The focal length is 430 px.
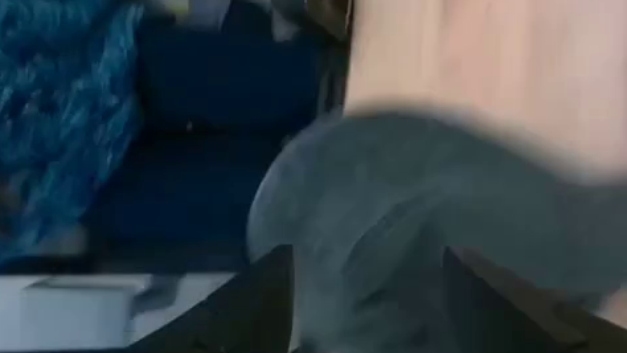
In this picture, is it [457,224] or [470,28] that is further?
[470,28]

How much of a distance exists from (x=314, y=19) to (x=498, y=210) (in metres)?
0.142

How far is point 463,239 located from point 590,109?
96 mm

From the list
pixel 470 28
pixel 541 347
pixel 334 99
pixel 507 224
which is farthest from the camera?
pixel 334 99

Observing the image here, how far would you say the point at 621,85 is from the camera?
0.198m

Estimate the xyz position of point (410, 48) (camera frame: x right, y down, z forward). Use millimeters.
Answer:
(58, -76, 256)

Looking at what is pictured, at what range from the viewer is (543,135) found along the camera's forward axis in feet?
0.698

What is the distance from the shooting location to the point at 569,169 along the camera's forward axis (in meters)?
0.205

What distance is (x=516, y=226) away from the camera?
0.175 meters

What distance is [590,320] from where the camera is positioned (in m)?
0.066

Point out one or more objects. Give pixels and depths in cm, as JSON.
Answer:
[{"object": "grey hat", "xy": [441, 201], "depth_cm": 19.3}]

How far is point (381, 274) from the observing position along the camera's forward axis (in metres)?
0.190

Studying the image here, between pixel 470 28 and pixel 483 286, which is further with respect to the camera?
pixel 470 28

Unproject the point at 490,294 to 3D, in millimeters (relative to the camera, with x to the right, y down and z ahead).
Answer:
(33, 22, 79)

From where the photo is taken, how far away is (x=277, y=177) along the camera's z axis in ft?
0.811

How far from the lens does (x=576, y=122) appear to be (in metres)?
0.206

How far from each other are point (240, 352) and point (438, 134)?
0.186m

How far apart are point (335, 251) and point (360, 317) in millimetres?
35
